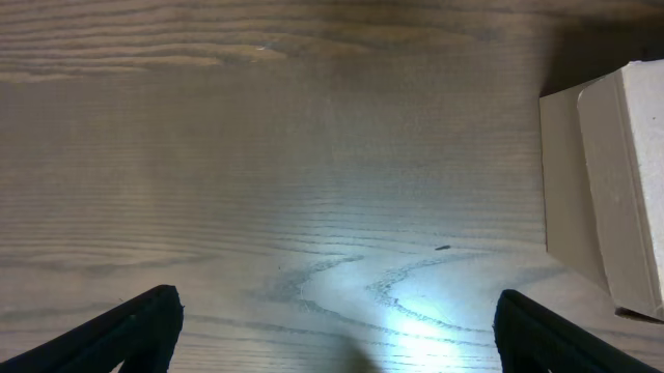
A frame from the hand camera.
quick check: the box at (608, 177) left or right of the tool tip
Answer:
Right.
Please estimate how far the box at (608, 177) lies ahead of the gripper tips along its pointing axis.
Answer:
108 millimeters.
